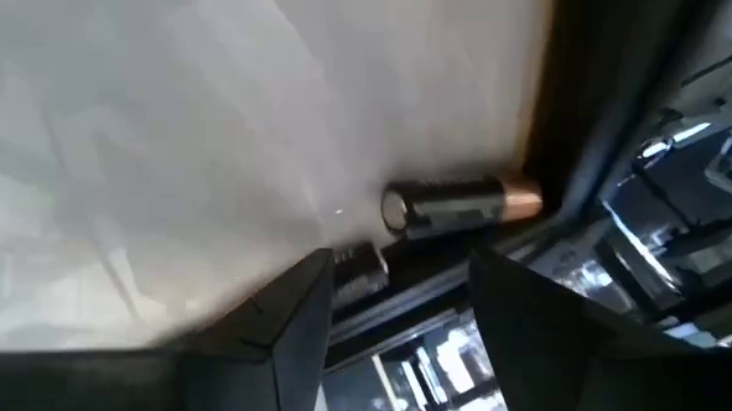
Checking: how far is pixel 192,67 from my camera right now?
62 millimetres.
how far pixel 273,83 from pixel 66,230
52 millimetres.
Along the viewing direction, how far away is pixel 66,230?
80 millimetres.
Find the distance between pixel 431,51 and the camera.
78 millimetres.
